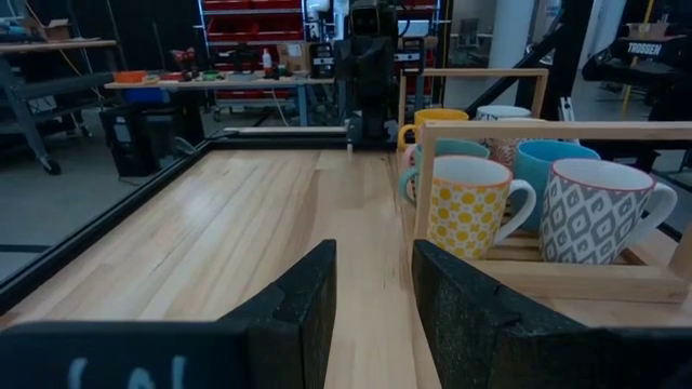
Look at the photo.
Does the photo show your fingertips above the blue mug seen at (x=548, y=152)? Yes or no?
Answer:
no
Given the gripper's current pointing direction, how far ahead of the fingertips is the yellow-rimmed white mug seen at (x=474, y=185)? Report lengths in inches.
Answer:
8.0
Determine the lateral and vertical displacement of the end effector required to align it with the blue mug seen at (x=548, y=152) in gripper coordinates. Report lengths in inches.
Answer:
right by 9.7; down by 1.7
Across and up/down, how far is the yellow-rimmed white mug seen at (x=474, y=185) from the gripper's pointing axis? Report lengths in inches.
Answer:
right by 4.0; down by 1.6
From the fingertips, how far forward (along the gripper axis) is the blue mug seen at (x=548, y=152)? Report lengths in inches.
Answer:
13.7
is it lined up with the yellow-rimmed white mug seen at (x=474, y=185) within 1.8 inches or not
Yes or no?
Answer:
no
